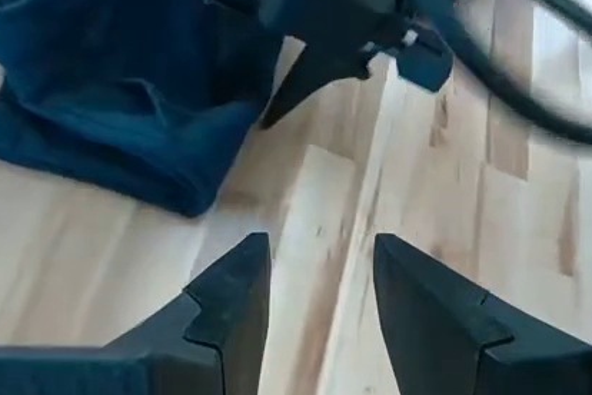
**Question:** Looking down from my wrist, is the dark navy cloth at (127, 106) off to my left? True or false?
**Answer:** true

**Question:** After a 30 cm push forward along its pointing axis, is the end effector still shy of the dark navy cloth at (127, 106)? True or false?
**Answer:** false

